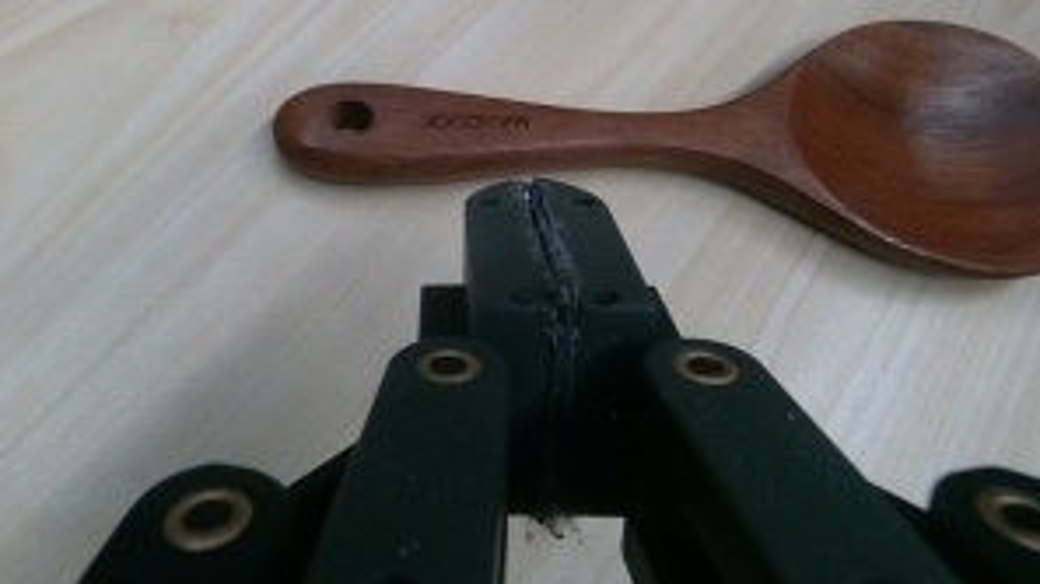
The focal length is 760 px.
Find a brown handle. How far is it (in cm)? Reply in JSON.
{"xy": [362, 134], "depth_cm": 17.4}
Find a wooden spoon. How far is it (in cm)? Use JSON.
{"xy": [919, 138], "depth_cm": 20.7}
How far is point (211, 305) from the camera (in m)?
0.17
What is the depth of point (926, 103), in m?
0.21
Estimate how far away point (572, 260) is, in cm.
8.9
